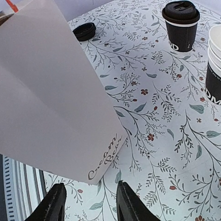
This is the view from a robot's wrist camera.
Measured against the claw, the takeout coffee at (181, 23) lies right.
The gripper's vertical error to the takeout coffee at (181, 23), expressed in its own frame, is 5.6 inches up.
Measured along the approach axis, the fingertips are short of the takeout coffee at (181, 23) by 9.3 inches.
